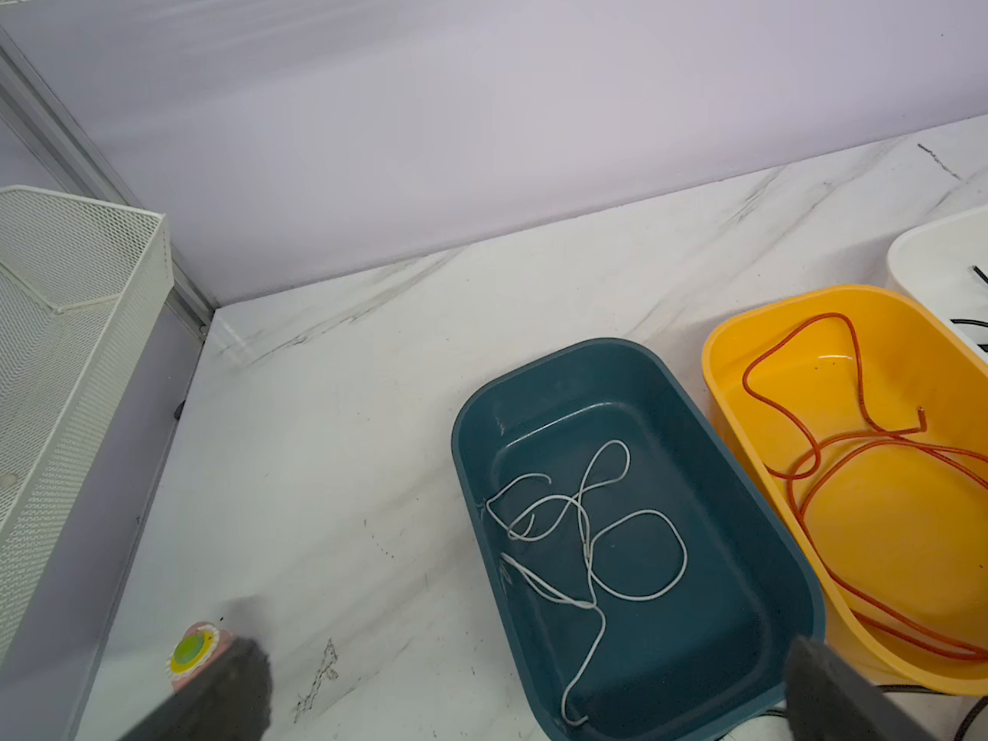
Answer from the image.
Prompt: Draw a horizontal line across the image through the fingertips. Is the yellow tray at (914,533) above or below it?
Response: Above

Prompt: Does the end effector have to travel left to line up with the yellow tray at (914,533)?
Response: No

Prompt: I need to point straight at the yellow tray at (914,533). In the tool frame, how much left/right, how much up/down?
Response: 10.0 inches right / 5.8 inches down

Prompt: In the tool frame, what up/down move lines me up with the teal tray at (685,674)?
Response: 7.9 inches down

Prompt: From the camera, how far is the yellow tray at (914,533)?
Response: Around 13.2 inches

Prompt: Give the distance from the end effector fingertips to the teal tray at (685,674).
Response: Around 10.3 inches

